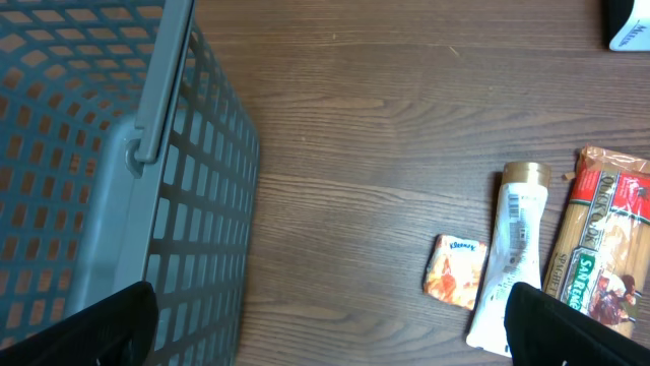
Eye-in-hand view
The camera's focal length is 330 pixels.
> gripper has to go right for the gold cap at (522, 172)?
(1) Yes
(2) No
(1) Yes
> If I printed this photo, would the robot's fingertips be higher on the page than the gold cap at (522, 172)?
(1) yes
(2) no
(2) no
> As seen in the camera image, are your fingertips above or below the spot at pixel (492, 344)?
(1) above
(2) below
(1) above
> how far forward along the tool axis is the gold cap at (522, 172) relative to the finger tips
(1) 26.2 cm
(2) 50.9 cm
(1) 26.2 cm
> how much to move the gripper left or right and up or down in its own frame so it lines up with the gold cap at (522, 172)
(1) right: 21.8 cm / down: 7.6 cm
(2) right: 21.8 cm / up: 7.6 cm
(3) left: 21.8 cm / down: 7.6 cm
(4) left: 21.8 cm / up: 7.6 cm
(1) right: 21.8 cm / down: 7.6 cm
